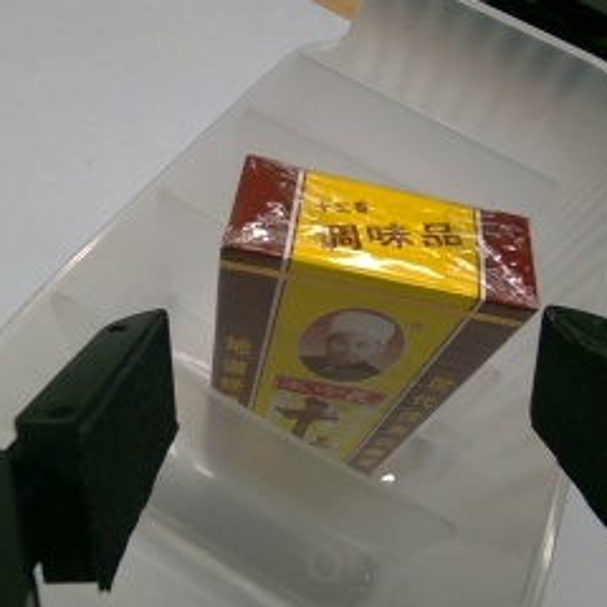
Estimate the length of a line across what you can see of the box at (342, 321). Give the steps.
Physical span: about 5.9 cm
Endpoints: (219, 293), (490, 355)
Span in pixels = sqrt((490 - 219)^2 + (355 - 293)^2) = 278 px
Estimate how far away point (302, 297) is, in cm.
10.8
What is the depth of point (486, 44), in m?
0.24
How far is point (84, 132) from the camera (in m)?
0.27
